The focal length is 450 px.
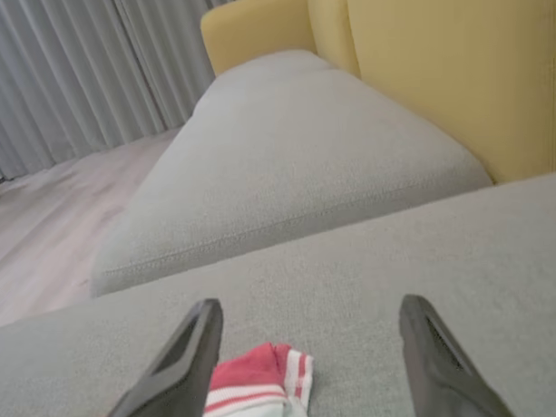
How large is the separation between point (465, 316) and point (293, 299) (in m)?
0.113

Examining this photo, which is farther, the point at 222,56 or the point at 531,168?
the point at 222,56

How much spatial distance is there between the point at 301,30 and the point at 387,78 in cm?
162.3

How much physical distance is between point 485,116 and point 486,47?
0.274 feet

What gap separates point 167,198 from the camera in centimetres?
68.9

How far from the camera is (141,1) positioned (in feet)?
11.013

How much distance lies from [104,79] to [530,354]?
3733 millimetres

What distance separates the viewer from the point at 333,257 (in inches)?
13.45

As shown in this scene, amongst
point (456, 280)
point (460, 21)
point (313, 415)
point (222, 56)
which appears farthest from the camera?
point (222, 56)

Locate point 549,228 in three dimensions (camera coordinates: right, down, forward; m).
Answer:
(0.188, 0.014, 0.300)

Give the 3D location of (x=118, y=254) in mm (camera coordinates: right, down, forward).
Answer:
(-209, 61, 597)

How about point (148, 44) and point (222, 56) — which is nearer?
point (222, 56)

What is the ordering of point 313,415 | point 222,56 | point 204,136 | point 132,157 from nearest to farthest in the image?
point 313,415, point 204,136, point 222,56, point 132,157

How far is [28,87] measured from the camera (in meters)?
3.515

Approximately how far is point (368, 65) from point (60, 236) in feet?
4.694

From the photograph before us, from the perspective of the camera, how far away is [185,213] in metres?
0.620

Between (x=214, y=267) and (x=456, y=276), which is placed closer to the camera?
(x=456, y=276)

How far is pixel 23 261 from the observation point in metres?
1.776

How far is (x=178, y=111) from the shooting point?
3.615m

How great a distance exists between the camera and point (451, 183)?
55.5 cm

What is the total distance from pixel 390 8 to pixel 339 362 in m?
0.900

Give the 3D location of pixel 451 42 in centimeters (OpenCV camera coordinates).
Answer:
(24.6, -23.4, 65.8)

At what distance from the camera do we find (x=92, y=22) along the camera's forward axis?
133.41 inches
